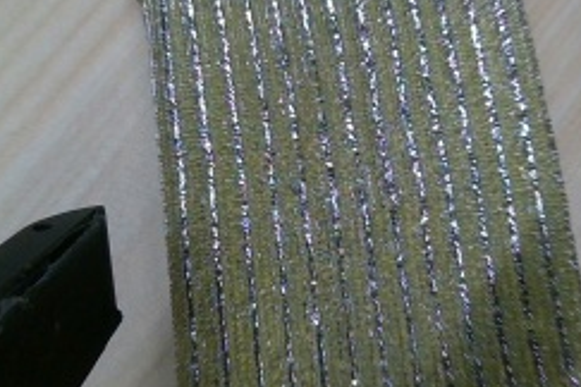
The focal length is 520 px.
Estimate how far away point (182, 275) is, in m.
0.120
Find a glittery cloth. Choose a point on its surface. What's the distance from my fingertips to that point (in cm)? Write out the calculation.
Where the fingertips would meet: pixel (364, 232), depth ≈ 11.4 cm
Glittery cloth: pixel (386, 349), depth ≈ 11.6 cm
Ahead = object depth - fingertip depth = 11.6 - 11.4 = 0.2 cm
Right of the fingertips ≈ 0.5 cm
Down from the fingertips ≈ 2.6 cm
Straight-line distance = √(ahead² + right² + down²) = √(0.2² + 0.5² + 2.6²) = 2.7 cm
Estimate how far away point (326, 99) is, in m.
0.128
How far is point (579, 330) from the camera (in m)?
0.118
